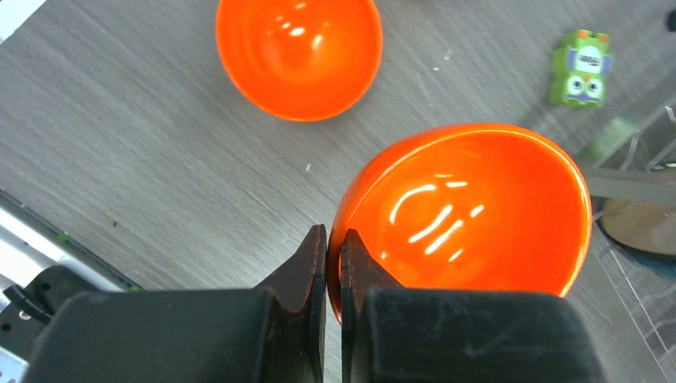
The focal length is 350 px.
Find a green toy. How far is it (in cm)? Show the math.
Pixel: (579, 68)
Edge pixels: (579, 106), (583, 29)
Span in the image = √((583 − 579)² + (106 − 29)²) = 77 px
Real span ≈ 7.2 cm
Depth = focal length × real span / span in the image = 350 × 7.2 / 77 = 32.7 cm
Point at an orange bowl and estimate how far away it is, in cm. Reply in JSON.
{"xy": [470, 215], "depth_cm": 17.4}
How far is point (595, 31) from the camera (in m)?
0.35
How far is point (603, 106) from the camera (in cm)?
36.4
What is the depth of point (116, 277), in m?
0.28
